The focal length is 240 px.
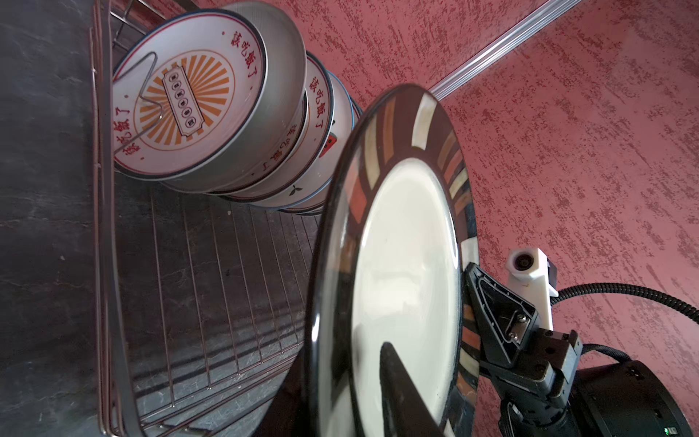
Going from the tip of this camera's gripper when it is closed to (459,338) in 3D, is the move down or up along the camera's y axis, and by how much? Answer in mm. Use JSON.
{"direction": "down", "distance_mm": 41}

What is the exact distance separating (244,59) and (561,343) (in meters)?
0.38

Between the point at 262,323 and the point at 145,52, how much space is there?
0.31m

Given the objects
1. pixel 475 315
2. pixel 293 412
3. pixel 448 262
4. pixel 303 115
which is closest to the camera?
pixel 293 412

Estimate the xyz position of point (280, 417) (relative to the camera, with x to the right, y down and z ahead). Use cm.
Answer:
(-1.7, 4.7, 6.2)

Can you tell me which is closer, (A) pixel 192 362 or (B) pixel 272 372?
(A) pixel 192 362

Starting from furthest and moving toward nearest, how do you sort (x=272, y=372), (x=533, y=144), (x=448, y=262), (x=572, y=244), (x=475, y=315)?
(x=533, y=144), (x=572, y=244), (x=272, y=372), (x=475, y=315), (x=448, y=262)

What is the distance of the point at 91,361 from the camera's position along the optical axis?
0.18 meters

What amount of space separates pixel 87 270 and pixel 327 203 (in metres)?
0.25

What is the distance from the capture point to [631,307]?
499mm

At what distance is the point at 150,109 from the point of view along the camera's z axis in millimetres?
251

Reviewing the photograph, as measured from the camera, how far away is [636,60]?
0.55 meters

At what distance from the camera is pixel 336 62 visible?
0.56 meters

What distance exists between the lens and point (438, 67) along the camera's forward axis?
68.0 cm

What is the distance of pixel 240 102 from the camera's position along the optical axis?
0.23m

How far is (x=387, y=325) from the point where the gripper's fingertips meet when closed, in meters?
0.03

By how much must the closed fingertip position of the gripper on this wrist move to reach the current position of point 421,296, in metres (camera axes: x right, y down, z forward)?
(0.047, -0.004, 0.059)

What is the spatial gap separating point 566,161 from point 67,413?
86.2 cm

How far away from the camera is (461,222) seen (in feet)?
0.68

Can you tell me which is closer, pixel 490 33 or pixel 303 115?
pixel 303 115

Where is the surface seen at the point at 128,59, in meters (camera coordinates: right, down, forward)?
(-0.230, -0.156, 0.258)

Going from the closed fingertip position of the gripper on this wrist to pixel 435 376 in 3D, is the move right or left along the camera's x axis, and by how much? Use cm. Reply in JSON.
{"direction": "right", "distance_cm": 6.1}

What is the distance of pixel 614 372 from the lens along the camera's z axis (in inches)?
9.01

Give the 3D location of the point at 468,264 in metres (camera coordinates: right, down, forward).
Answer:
(0.109, 0.040, 0.221)

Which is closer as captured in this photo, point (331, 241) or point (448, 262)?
point (331, 241)

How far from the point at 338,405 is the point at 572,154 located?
76.5 cm

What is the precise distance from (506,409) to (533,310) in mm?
93
